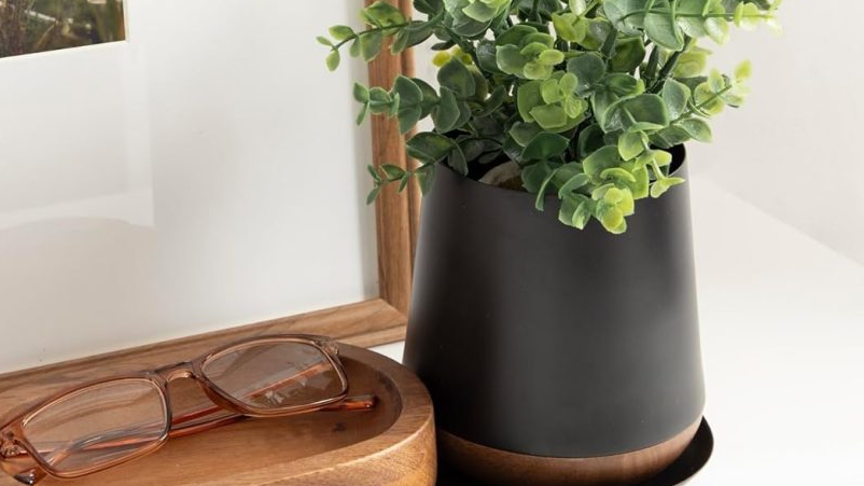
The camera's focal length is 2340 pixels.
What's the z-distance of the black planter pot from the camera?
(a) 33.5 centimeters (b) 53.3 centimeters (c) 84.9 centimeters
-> (c)
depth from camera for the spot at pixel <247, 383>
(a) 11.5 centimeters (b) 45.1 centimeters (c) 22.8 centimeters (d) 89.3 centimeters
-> (d)
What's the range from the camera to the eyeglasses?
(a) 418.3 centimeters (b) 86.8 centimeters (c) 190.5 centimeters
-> (b)
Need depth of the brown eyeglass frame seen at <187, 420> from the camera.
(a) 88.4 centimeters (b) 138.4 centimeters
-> (a)
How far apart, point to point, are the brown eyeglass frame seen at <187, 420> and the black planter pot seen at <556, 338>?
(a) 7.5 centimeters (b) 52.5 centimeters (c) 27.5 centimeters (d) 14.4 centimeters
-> (d)
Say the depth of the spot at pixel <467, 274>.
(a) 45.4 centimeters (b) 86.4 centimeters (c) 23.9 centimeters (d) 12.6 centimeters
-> (b)
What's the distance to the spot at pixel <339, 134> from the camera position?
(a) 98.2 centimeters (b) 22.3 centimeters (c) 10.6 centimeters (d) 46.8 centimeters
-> (a)
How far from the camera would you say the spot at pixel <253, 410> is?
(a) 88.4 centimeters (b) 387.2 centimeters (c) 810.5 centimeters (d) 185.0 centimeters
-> (a)
